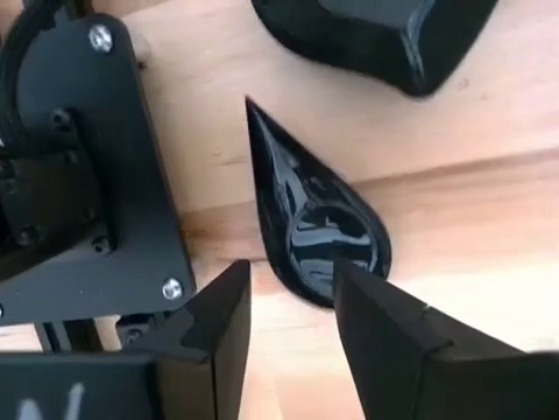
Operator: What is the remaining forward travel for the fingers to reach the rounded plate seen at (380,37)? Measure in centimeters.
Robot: 4.0 centimeters
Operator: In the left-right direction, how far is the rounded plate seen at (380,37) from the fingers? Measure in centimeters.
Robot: right 2.9 centimeters
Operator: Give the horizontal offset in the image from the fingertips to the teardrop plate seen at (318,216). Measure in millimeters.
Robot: right 13 millimeters
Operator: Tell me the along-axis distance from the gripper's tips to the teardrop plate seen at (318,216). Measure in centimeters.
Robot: 4.9 centimeters
